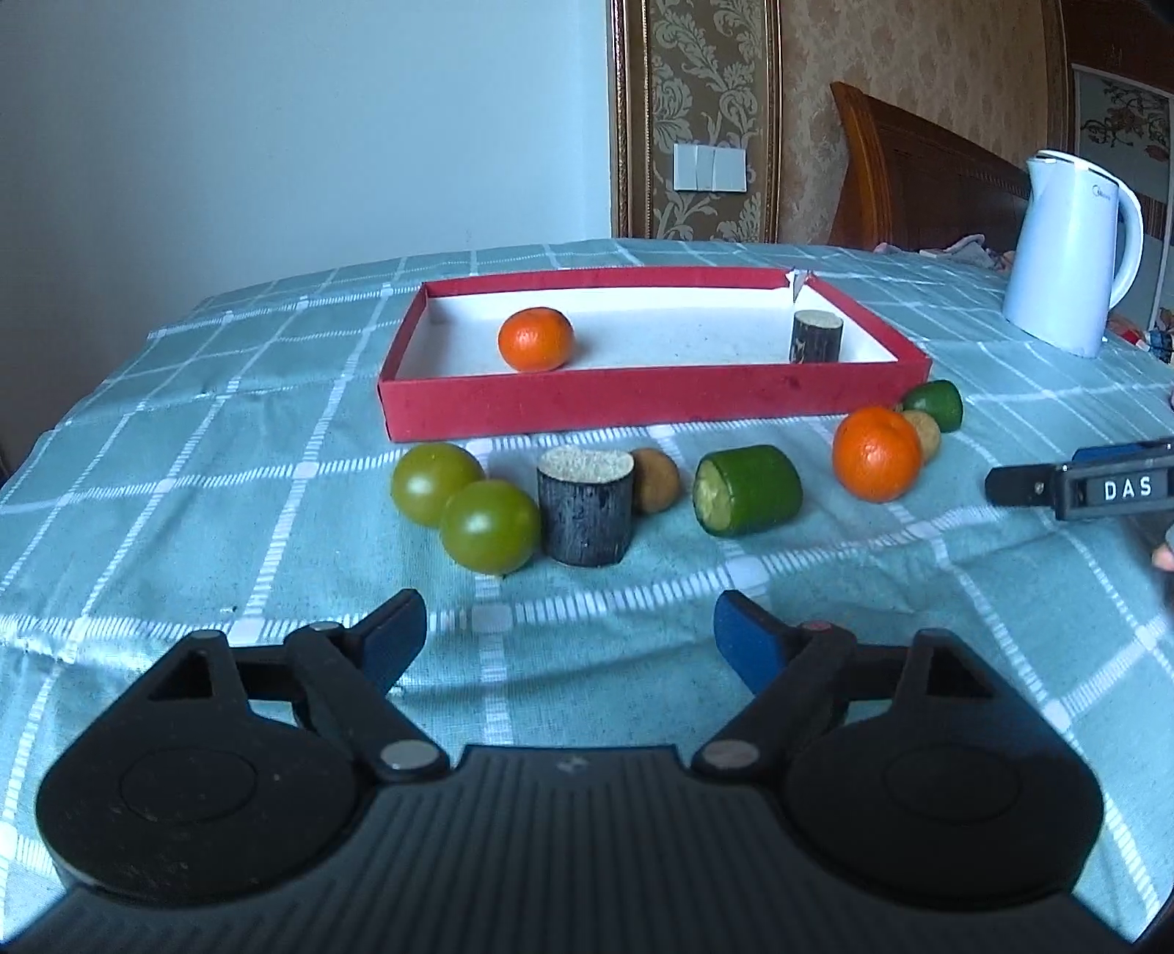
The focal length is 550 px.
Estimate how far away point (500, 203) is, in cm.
86.6
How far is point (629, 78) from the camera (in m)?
0.747
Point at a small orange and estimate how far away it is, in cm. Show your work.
Location: (536, 339)
Edges: (497, 339), (574, 339)
Span in pixels = 574 − 497 = 77 px
Physical span ≈ 4.5 cm
Distance = focal length × physical span / span in pixels = 550 × 4.5 / 77 = 32.1 cm
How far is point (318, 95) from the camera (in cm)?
64.3
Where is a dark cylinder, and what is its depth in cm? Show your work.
Location: (585, 488)
Edges: (584, 566), (586, 450)
Span in pixels = √((586 − 584)² + (566 − 450)²) = 116 px
Physical span ≈ 4.2 cm
Distance = focal length × physical span / span in pixels = 550 × 4.2 / 116 = 19.9 cm
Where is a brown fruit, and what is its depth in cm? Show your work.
Location: (658, 478)
Edges: (655, 448), (658, 512)
Span in pixels = √((658 − 655)² + (512 − 448)²) = 64 px
Physical span ≈ 2.5 cm
Distance = focal length × physical span / span in pixels = 550 × 2.5 / 64 = 21.5 cm
